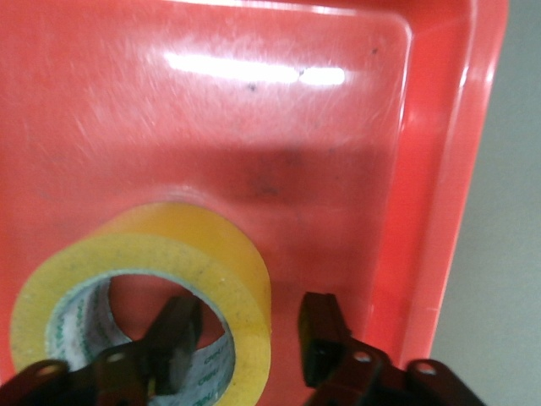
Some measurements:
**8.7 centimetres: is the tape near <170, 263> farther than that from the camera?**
yes

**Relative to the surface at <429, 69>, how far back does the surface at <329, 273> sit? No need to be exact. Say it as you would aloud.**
four centimetres

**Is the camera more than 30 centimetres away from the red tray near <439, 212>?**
no

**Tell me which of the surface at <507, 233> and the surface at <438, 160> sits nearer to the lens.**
the surface at <438, 160>

